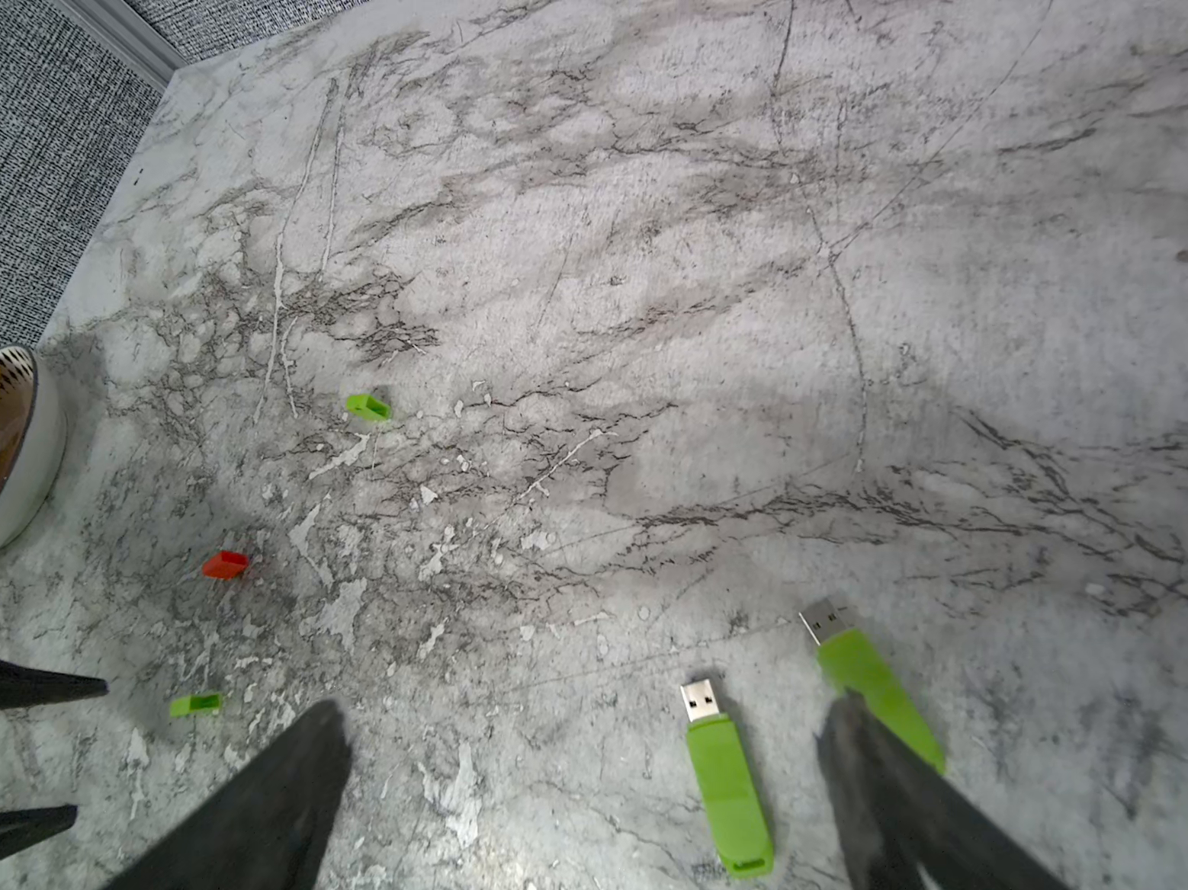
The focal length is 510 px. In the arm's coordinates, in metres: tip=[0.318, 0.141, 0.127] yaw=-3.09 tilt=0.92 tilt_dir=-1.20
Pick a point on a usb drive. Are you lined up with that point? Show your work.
Usb drive: at (714, 744)
Spot straight below the gripper: (705, 703)
Offset right in the image ≈ 0.002 m
Offset up in the image ≈ -0.012 m
Image right, in the arm's axes = (cos(yaw), sin(yaw)) = (cos(-3.09), sin(-3.09)) = (-0.999, -0.052)
Image up, in the arm's axes = (-sin(yaw), cos(yaw)) = (0.052, -0.999)
Move = offset right × image right + offset up × image up = 0.002 × (-0.999, -0.052) + (-0.012) × (0.052, -0.999) = (-0.003, 0.012) m
Goal = tip + move = (0.318, 0.141) + (-0.003, 0.012) = (0.315, 0.153) m
Distance to move = √((-0.003)² + 0.012²) = 0.012 m
Lined up (within 0.02 m)? 0.012 < 0.02, so yes
